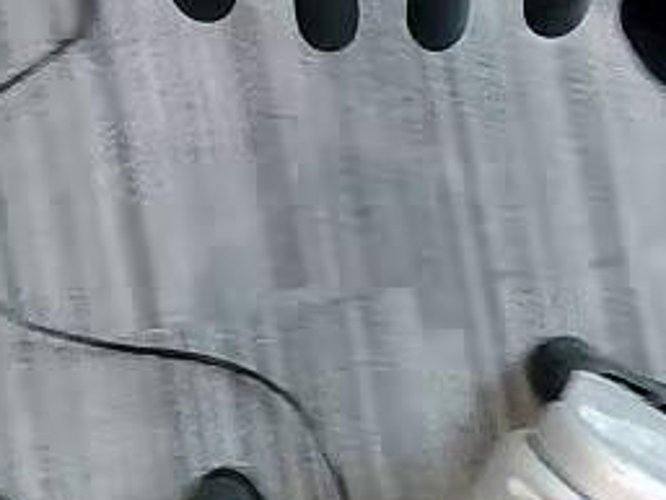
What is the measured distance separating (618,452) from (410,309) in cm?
39.1

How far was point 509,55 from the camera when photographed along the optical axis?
0.629 metres

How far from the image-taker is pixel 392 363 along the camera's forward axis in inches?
25.87

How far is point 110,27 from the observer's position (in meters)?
0.678

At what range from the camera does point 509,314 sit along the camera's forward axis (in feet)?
2.105

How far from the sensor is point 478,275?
64.4cm

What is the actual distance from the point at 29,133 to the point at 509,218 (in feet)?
1.287

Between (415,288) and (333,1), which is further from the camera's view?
(415,288)

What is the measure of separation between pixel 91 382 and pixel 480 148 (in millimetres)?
364

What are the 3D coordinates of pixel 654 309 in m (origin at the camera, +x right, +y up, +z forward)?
(0.255, -0.048, 0.620)

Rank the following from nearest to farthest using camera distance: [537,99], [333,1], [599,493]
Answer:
[333,1] → [599,493] → [537,99]

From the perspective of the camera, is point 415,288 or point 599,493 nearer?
point 599,493

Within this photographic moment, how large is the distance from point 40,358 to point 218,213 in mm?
185

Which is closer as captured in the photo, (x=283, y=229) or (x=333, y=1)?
(x=333, y=1)

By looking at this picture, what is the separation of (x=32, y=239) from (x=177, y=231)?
4.63 inches

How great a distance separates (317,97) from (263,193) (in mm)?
89

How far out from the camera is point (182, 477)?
0.686 meters

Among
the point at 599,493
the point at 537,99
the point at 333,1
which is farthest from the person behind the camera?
the point at 537,99

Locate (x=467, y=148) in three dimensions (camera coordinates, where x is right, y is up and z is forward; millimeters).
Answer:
(108, 81, 639)

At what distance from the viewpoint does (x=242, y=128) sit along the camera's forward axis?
665 mm

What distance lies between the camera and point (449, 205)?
0.645 metres

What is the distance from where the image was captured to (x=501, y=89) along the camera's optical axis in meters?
0.631

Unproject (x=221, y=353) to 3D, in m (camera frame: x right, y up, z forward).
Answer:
(-0.087, -0.083, 0.678)
